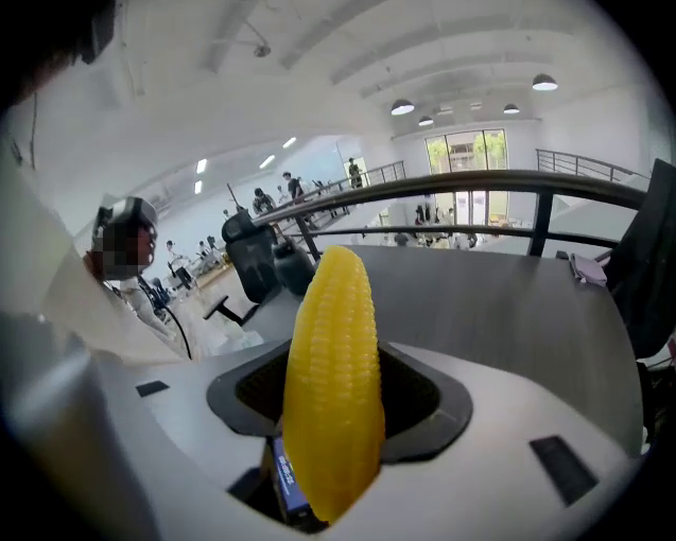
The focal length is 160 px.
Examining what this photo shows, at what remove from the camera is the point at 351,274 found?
9.8 cm

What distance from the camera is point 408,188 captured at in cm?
55.3

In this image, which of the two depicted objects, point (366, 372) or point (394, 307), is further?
point (394, 307)

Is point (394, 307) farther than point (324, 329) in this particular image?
Yes

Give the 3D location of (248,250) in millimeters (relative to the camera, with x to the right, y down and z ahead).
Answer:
(-624, -137, 1038)

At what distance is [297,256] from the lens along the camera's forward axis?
516 millimetres

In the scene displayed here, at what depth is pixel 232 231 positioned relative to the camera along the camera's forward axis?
3.103 ft

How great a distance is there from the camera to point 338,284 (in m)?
0.093

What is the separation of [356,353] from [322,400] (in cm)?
2.8

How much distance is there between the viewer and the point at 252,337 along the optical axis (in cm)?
47.3

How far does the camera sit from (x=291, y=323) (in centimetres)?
49.0

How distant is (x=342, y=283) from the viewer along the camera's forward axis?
0.308 feet

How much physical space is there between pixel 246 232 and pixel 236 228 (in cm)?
7.9

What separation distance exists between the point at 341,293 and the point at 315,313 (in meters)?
0.018

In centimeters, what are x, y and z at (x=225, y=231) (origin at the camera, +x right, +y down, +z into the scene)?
(-77.0, -26.4, 95.4)

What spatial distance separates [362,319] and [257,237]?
110.4 cm

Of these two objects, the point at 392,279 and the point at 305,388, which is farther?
the point at 392,279
